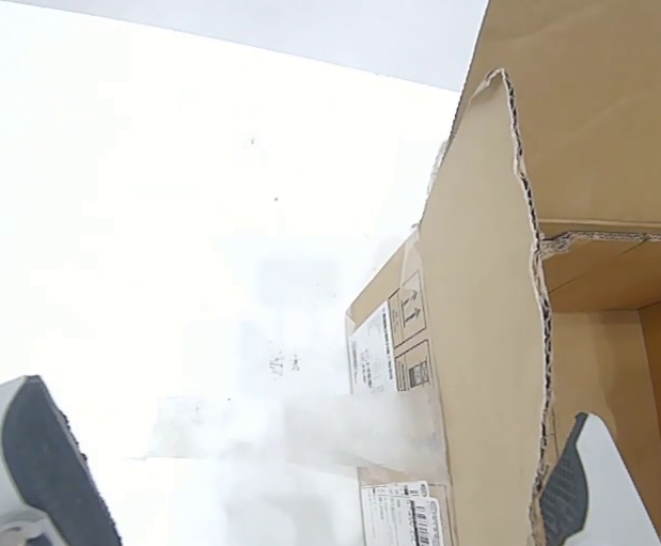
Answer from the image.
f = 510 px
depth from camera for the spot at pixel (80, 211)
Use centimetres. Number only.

40.3

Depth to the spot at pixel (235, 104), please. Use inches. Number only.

18.4

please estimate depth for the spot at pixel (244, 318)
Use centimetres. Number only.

40.4

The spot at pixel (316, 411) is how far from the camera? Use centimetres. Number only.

39.1

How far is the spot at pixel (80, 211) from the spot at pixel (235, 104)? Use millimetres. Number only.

158

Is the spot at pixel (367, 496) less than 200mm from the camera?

No.

